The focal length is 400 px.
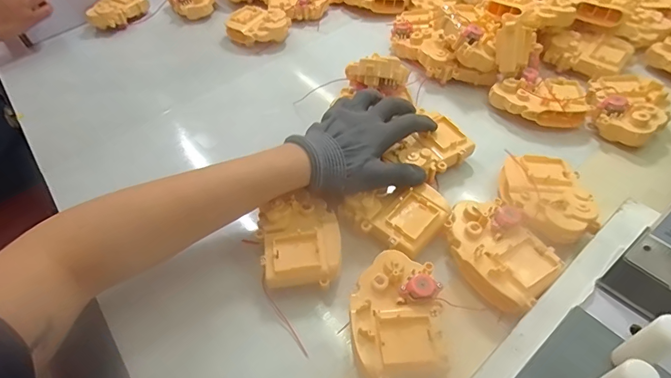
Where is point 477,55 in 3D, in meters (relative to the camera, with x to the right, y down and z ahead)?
(0.167, -0.157, 0.472)

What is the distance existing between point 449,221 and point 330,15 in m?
0.442

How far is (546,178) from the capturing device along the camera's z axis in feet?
1.238

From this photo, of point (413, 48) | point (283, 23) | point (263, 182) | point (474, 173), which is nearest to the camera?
point (263, 182)

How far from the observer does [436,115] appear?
445 mm

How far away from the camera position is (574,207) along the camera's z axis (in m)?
0.348

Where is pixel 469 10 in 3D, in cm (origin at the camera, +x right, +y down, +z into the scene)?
(17.1, -22.8, 51.4)

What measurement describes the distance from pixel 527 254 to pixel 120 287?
0.369 meters

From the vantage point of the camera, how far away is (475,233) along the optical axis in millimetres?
347

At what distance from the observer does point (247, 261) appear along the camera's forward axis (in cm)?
37.8

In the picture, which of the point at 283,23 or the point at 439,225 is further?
the point at 283,23

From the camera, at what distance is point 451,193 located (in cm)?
41.8

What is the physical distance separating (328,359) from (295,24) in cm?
50.6

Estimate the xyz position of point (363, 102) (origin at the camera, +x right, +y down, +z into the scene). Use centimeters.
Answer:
(2.8, -8.8, 41.1)

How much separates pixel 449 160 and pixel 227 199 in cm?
22.6

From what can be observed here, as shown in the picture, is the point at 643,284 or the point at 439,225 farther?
the point at 439,225

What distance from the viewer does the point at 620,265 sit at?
257mm

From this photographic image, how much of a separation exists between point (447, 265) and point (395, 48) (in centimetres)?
32.9

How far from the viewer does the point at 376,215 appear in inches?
14.49

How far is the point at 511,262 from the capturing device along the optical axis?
13.11 inches

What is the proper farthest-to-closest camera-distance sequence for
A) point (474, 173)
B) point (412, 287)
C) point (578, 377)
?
1. point (474, 173)
2. point (412, 287)
3. point (578, 377)

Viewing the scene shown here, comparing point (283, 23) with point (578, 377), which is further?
point (283, 23)

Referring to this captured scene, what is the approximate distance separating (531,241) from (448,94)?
239 mm
